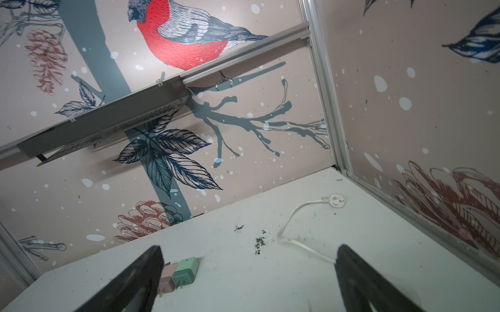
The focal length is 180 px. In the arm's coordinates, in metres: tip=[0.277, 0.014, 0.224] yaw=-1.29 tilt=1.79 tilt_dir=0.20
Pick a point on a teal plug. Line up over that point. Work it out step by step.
Teal plug: pixel (183, 277)
Going straight down, the gripper lands: below the image
Offset right in the image: about -0.208 m
Offset up in the image: about 0.220 m
Image right, in the arm's axes = (cos(yaw), sin(yaw)) = (cos(-1.29), sin(-1.29)) = (0.277, -0.961)
Image up, in the arm's axes = (-sin(yaw), cos(yaw)) = (0.961, 0.277)
Move = offset right * image right + offset up * image up = -0.208 * (0.277, -0.961) + 0.220 * (0.961, 0.277) = (0.154, 0.261) m
Goal = tip + move = (0.277, 0.014) + (0.154, 0.261) = (0.431, 0.275) m
Length of the move = sqrt(0.154^2 + 0.261^2) = 0.303 m
Lined up before the move (within 0.02 m)? 0.303 >= 0.02, so no
